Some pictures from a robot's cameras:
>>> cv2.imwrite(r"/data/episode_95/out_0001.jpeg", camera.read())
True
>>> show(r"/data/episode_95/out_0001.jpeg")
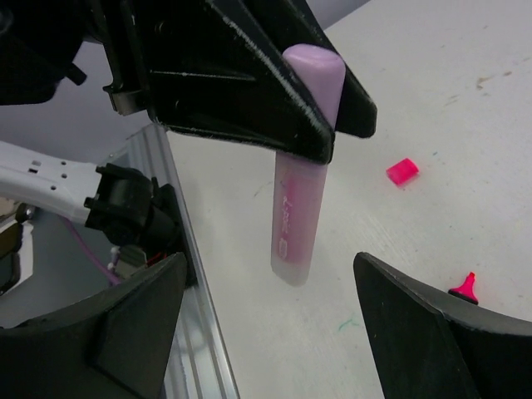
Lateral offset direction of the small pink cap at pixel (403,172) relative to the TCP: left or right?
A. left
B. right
B.
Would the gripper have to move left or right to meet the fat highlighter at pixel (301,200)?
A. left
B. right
B.
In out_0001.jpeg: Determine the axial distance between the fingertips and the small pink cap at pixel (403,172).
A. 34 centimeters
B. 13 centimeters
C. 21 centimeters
C.
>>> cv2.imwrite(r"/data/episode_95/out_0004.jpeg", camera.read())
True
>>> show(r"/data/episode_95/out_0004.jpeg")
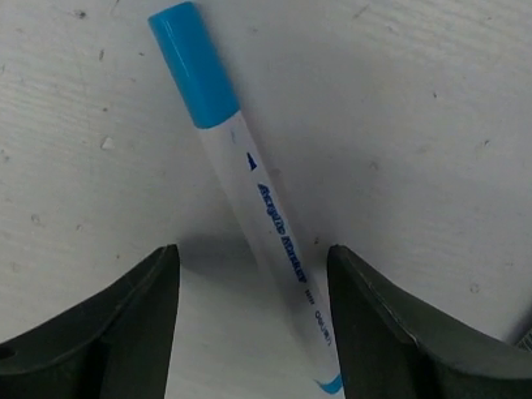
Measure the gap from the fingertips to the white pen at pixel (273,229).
1 centimeter.
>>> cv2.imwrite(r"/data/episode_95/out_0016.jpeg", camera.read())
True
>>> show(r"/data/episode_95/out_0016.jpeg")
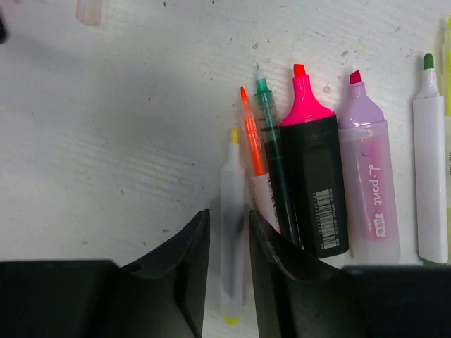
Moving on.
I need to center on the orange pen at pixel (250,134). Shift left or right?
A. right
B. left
A.
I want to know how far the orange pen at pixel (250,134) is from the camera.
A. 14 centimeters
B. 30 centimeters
A.
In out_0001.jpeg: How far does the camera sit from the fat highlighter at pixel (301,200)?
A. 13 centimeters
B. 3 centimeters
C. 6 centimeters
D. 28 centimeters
A.
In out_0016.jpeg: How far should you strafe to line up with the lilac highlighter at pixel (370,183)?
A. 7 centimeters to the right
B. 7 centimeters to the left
A.
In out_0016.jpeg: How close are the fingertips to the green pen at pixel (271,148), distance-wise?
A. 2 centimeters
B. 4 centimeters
B.
